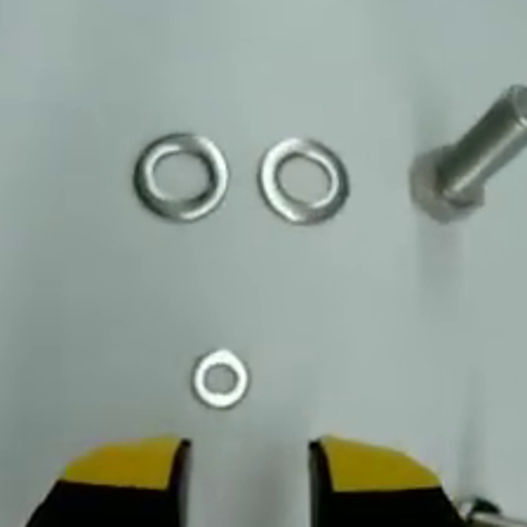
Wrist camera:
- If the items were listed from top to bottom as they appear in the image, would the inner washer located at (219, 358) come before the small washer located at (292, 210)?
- no
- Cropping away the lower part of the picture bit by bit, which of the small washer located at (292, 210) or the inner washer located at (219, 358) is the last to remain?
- the small washer
